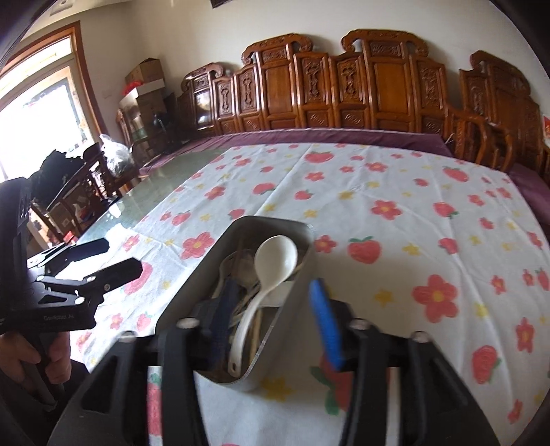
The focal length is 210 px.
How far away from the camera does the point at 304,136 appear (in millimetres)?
1056

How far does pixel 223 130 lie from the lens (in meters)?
1.512

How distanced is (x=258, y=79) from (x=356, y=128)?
2.438 feet

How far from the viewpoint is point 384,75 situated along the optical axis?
815 millimetres

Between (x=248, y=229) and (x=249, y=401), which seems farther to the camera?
(x=248, y=229)

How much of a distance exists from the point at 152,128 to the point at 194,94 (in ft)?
1.591

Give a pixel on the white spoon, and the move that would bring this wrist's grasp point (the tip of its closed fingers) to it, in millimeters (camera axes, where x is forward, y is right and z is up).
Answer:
[275, 260], offset (127, 1, 1)

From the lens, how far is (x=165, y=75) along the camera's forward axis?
1468mm

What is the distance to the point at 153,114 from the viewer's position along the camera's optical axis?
4.901 feet

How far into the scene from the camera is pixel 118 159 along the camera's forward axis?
1420mm

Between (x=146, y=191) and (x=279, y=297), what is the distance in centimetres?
67.8

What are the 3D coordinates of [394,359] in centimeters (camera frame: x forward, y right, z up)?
(6.2, 4.7, -5.0)

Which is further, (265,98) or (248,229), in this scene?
(265,98)

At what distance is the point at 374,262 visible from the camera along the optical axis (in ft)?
0.857

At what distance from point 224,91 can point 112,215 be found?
1280 mm

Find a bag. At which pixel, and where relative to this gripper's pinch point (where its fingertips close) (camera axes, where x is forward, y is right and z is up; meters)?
(113, 154), offset (1.282, -1.440, 0.733)

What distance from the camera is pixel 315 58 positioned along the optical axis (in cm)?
94.2

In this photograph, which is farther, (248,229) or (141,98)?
(141,98)

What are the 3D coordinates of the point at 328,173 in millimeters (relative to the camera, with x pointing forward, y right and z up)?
(466, 127, 135)
